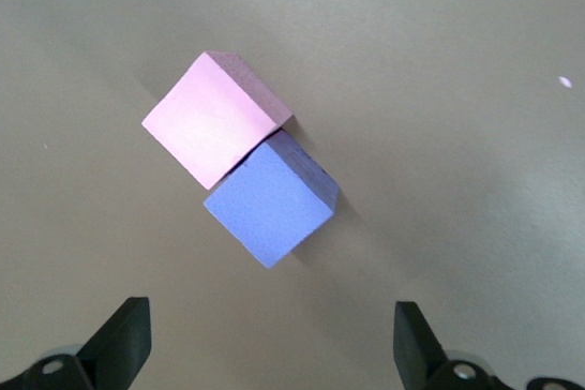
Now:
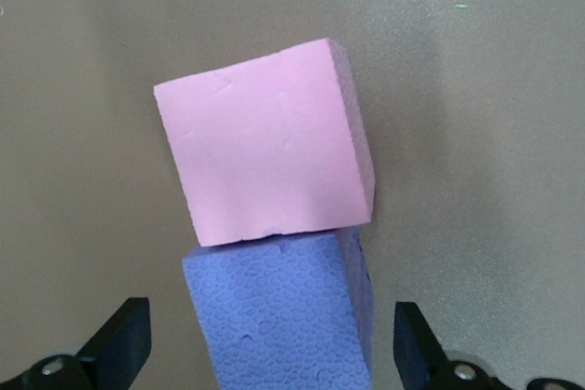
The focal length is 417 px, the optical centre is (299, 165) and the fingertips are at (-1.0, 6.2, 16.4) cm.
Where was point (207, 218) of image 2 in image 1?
[203, 172]
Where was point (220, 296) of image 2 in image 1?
[231, 210]
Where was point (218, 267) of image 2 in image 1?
[221, 194]
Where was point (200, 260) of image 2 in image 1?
[211, 197]
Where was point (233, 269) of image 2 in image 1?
[229, 190]
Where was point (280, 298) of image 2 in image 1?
[259, 190]
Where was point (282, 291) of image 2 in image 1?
[258, 186]
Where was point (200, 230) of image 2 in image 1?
[203, 181]
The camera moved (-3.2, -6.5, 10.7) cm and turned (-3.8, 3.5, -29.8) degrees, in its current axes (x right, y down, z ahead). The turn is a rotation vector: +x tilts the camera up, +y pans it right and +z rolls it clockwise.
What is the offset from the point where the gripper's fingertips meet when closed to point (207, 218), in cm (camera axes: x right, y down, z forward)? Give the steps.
In image 1: (203, 172)
Lens distortion: small
Corrected for the turn = (203, 172) rotated by (3.8, -3.5, 29.8) degrees = (193, 89)
Parallax in y = 89 - 218 = -129 px
Pixels from centre = 89 - 165 = -76 px
Depth = (focal length * move down - pixels from centre * move ahead) / parallax = (417 * (-6.5) - (-76) * 10.7) / (-129) = (-2710.5 - (-813.2)) / (-129) = -1897.3 / (-129) = 14.7 cm
Right of the camera = (x - centre x) * depth / focal length = (207 - 299) * 14.7 / 417 = -3.2 cm
Down from the camera = (y - centre y) * depth / focal length = (218 - 165) * 14.7 / 417 = 1.9 cm
From the fingertips = (right, down, depth) - fingertips = (-3.2, 1.9, 14.7) - (-1.0, 6.2, 16.4) = (-2.2, -4.3, -1.7) cm
Between the fingers? no
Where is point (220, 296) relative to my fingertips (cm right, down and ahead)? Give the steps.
In image 1: (231, 210)
Lens distortion: small
Corrected for the turn = (231, 210) rotated by (3.8, -3.5, 29.8) degrees = (199, 137)
Parallax in y = 137 - 296 = -159 px
Pixels from centre = 137 - 165 = -28 px
Depth = (focal length * move down - pixels from centre * move ahead) / parallax = (417 * (-6.5) - (-28) * 10.7) / (-159) = (-2710.5 - (-299.6)) / (-159) = -2410.9 / (-159) = 15.2 cm
Right of the camera = (x - centre x) * depth / focal length = (220 - 299) * 15.2 / 417 = -2.9 cm
Down from the camera = (y - centre y) * depth / focal length = (296 - 165) * 15.2 / 417 = 4.8 cm
From the fingertips = (right, down, depth) - fingertips = (-2.9, 4.8, 15.2) - (-1.0, 6.2, 16.4) = (-1.9, -1.4, -1.2) cm
Between the fingers? maybe
